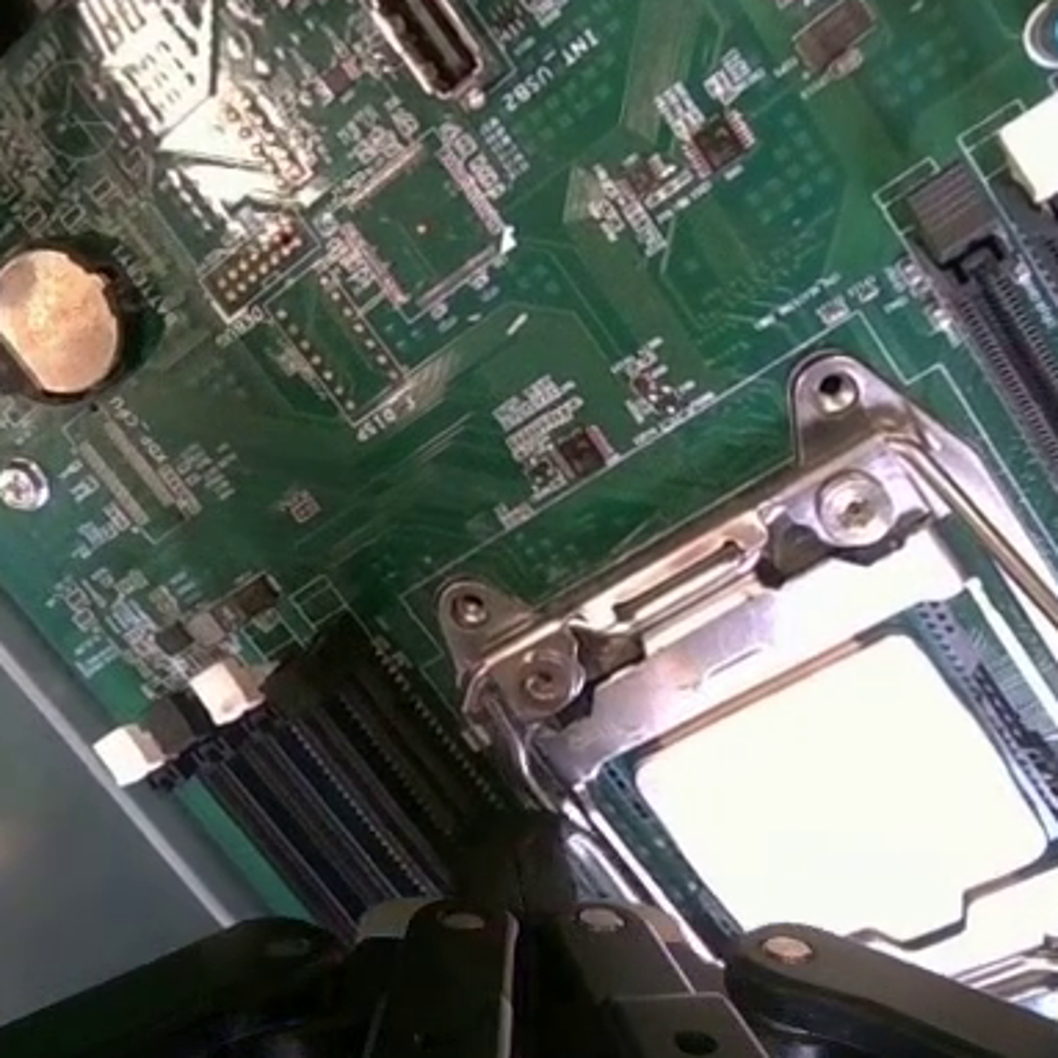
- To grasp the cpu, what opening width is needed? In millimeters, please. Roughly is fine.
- around 41 mm
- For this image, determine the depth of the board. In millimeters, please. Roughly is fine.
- around 138 mm
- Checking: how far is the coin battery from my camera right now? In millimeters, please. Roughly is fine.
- around 147 mm
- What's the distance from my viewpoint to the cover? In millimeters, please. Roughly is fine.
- around 141 mm
